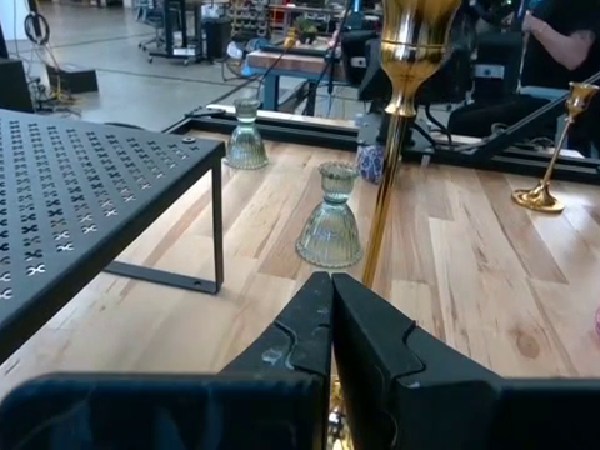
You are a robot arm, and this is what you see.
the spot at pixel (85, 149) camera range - 25.9 cm
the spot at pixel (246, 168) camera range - 60.0 cm
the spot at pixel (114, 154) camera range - 25.6 cm
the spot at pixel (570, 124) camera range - 51.4 cm
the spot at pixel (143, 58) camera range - 486.5 cm
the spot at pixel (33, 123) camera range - 29.4 cm
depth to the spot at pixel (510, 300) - 37.8 cm
